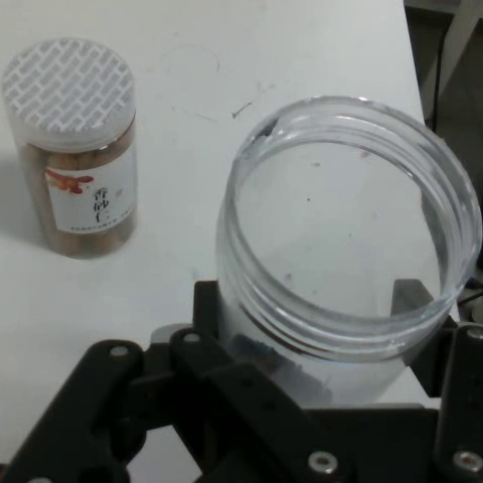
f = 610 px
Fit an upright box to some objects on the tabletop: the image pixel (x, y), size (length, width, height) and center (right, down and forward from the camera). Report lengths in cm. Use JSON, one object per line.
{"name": "spice jar with white lid", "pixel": [68, 103], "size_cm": [6.2, 5.9, 11.7], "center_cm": [-9.1, -4.4, 34.1]}

